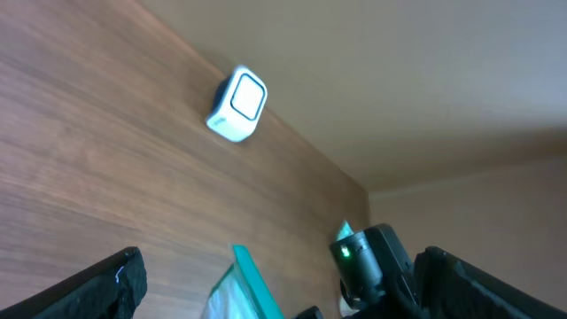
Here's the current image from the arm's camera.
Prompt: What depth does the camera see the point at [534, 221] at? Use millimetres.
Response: It's roughly 774mm from the lens.

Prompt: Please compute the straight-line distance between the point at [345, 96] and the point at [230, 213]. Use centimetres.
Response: It's about 37.8cm.

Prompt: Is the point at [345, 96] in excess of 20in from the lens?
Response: Yes

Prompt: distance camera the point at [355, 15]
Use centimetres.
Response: Around 50.6cm.

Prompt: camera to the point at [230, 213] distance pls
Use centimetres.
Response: Close to 56.5cm.

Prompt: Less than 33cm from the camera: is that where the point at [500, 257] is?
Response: No

